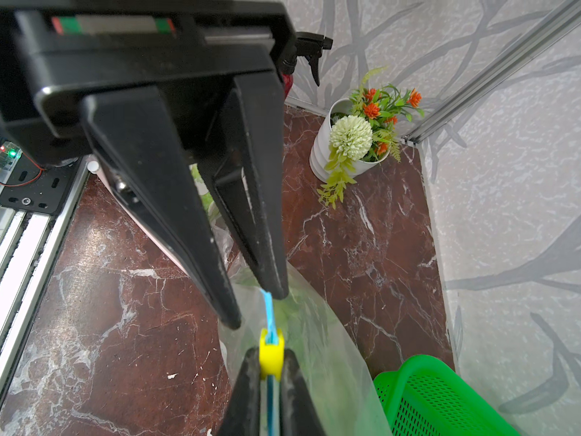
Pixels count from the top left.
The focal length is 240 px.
Report the depth value at point (44,192). Measure in millimeters. A rough figure will do.
About 319 mm.
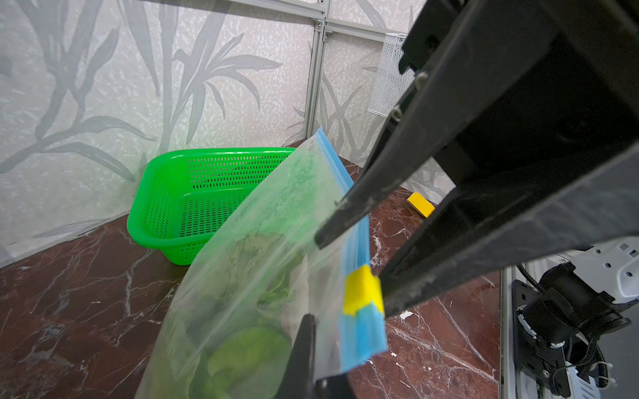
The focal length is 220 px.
Report the depth value at point (475,353). Measure in millimeters. A rough figure will do.
About 372 mm.
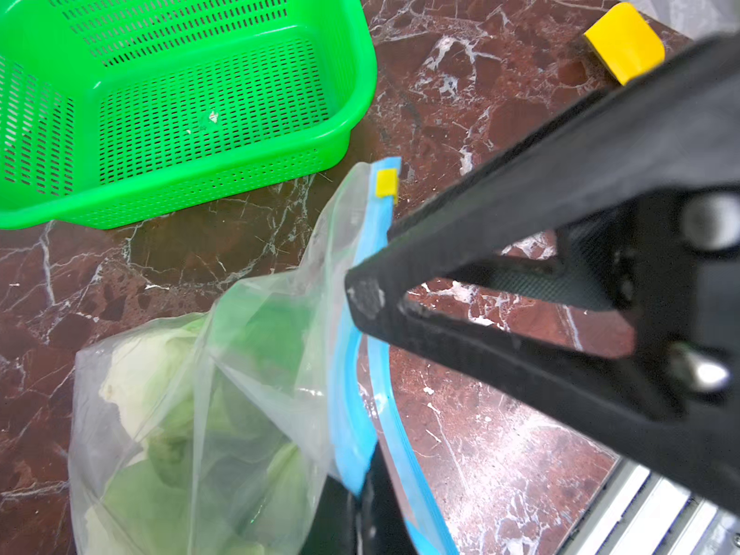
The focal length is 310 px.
Report the depth value at point (116,330). Measure in millimeters. A rough figure will do.
About 318 mm.
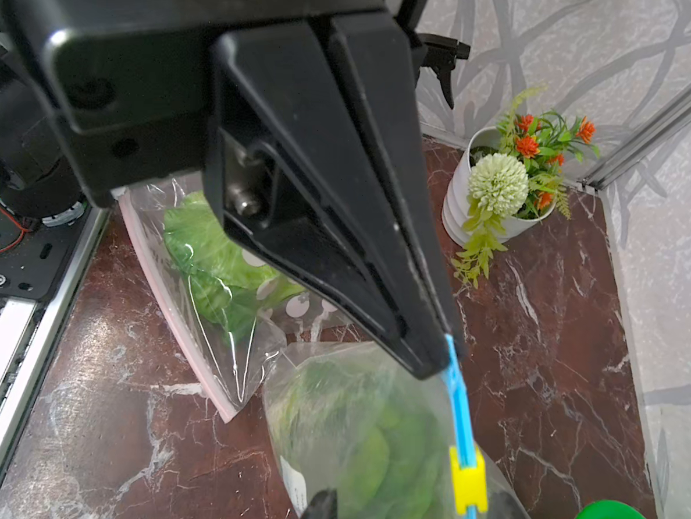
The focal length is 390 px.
Report the depth value at point (215,172). Measure in millimeters. A rough figure will do.
About 113 mm.
